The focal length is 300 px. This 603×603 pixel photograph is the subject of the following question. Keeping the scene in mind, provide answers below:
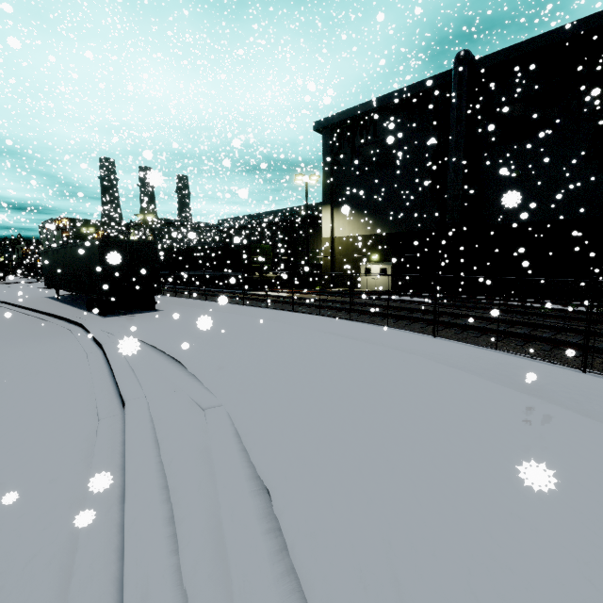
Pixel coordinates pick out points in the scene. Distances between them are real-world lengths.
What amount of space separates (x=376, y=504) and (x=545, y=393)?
5.39 meters

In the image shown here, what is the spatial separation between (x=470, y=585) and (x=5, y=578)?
3.81 meters

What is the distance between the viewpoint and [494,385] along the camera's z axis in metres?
5.78

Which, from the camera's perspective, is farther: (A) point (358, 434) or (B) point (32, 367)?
(B) point (32, 367)

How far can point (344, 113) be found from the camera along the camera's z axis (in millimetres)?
26344

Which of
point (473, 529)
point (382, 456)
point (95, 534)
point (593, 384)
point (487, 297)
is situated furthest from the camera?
point (487, 297)

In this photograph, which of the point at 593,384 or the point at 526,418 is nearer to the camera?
the point at 526,418

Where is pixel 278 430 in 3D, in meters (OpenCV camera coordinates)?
(-0.33, 1.85, 4.34)

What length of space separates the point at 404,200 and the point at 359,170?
5.37 metres

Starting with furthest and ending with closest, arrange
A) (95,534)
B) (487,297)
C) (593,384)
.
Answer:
(487,297) → (593,384) → (95,534)

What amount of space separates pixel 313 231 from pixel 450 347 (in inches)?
1021

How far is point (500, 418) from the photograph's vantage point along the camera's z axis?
4.55m

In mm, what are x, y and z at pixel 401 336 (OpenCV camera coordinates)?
(3469, 1221, 10422)

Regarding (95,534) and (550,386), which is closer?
(95,534)

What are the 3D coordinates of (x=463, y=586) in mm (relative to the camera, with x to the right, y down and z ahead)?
(1186, 2092, 2213)

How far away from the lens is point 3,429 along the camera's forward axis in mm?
4969

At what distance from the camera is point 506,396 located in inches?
210

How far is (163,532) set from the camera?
8.70 feet

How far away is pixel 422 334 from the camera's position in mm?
10594

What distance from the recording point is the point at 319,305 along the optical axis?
14703 millimetres

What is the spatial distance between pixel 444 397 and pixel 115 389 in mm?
6513

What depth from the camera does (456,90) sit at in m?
20.0

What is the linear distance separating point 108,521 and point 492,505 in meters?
3.83
